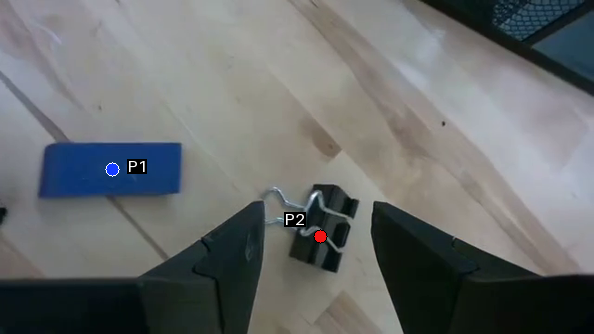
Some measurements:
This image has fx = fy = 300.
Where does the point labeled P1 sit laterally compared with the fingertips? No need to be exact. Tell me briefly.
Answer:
The side-to-side move that centers the gripper on the point labeled P1 is 8cm left.
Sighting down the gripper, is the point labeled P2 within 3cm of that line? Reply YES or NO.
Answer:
YES
